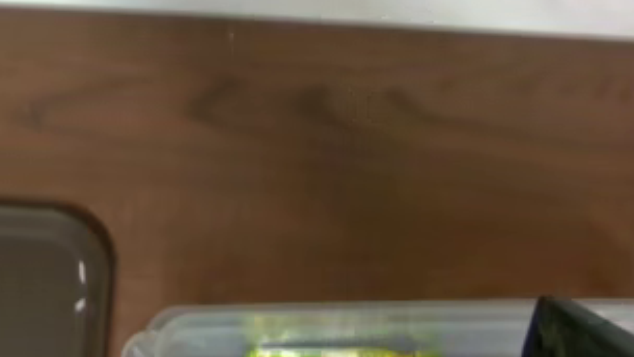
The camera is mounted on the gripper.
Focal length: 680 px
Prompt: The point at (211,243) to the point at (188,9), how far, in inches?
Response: Just about 8.1 inches.

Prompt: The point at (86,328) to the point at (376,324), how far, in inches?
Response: Just about 7.4 inches.

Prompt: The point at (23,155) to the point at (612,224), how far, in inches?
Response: Just about 17.9 inches.

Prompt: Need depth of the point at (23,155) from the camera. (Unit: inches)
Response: 19.0 inches or so.

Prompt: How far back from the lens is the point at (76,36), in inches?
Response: Close to 21.1 inches.

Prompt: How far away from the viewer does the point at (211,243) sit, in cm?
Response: 49.4 centimeters or so.

